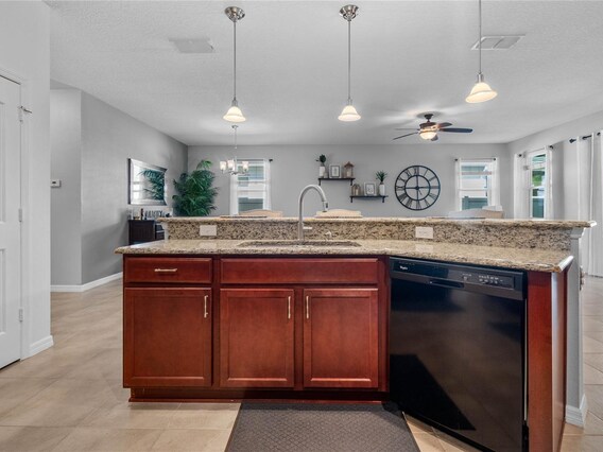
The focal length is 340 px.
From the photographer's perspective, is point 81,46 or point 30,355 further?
point 81,46

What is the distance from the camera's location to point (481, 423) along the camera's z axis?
4.85 ft

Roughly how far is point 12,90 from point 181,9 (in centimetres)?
139

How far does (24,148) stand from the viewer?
255 centimetres

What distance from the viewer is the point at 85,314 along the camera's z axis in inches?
145

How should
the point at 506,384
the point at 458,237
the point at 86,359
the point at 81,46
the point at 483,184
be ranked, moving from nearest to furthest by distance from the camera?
1. the point at 506,384
2. the point at 458,237
3. the point at 86,359
4. the point at 81,46
5. the point at 483,184

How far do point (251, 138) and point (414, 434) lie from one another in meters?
6.81

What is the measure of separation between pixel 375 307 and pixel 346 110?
5.82ft

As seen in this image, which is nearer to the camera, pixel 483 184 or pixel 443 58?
pixel 443 58

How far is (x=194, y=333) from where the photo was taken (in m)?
1.87

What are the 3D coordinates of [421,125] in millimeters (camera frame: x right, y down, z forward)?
(1949, -1619, 5488)

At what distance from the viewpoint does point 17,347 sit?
2.51 meters

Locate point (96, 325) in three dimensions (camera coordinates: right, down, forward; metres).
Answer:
(-1.99, 0.96, 3.33)

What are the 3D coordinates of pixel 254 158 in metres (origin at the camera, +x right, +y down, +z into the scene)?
(-1.14, -1.64, 8.32)

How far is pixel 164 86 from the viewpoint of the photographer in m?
4.49

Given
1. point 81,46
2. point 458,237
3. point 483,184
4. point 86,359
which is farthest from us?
point 483,184

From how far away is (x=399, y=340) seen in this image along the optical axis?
69.5 inches

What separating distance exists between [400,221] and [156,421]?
6.21ft

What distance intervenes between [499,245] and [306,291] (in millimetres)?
1149

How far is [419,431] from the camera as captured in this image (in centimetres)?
170

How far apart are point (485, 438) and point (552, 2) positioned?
3.20m

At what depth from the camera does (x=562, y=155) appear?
6395 millimetres

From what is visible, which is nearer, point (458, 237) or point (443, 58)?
point (458, 237)
